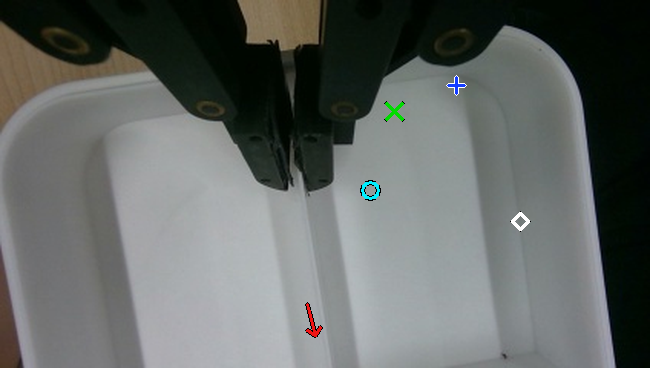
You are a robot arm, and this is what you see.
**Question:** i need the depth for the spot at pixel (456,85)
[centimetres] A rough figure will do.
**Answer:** 16 centimeters

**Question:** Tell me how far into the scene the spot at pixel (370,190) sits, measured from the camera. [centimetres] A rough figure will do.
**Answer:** 16 centimeters

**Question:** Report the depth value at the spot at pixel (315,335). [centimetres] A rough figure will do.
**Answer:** 16 centimeters

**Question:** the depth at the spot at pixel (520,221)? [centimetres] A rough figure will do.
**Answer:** 17 centimeters

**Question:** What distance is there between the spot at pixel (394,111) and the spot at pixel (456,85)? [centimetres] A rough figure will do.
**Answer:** 3 centimeters

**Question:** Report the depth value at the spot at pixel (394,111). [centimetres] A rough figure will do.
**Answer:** 16 centimeters

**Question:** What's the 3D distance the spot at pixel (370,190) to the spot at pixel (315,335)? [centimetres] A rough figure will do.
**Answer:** 8 centimeters

